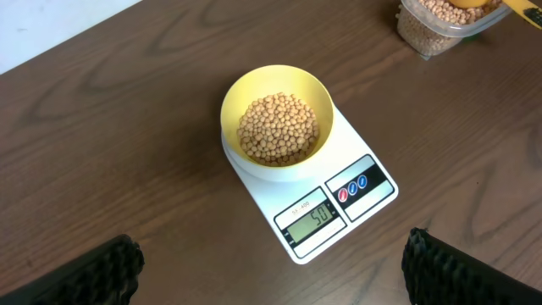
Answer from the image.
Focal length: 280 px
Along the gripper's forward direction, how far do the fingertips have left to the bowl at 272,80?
25.6 centimetres

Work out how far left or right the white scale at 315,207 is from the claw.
4.9 centimetres right

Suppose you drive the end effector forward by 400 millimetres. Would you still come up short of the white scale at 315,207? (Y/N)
N

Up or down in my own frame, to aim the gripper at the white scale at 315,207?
down

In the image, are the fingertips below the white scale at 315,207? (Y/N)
Y

